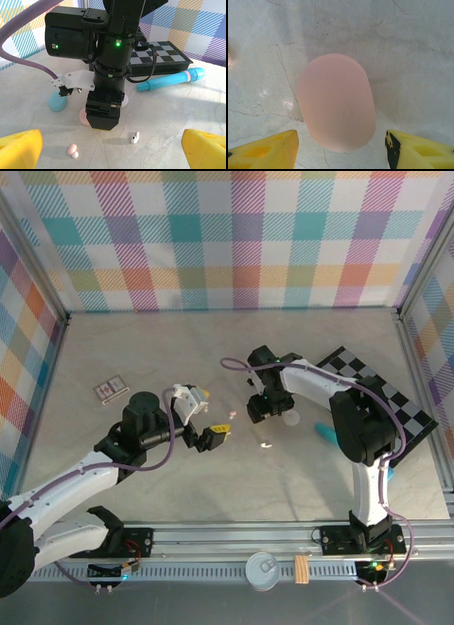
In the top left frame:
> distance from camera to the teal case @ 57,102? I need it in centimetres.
35.0 centimeters
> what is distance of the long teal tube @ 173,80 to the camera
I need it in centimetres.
42.3 centimeters
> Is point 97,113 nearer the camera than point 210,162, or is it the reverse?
Point 210,162
